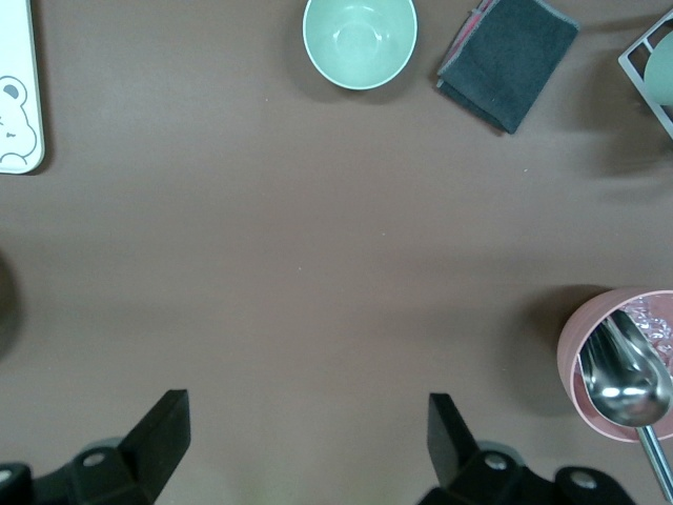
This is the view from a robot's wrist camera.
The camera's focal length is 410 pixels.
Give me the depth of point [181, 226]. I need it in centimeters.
51.8 cm.

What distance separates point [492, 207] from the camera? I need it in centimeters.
52.1 cm.

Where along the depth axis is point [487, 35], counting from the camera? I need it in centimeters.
45.2 cm.

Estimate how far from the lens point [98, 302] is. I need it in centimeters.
53.9 cm.

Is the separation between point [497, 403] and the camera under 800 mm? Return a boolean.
True

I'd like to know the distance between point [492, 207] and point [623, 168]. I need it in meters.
0.172 m.

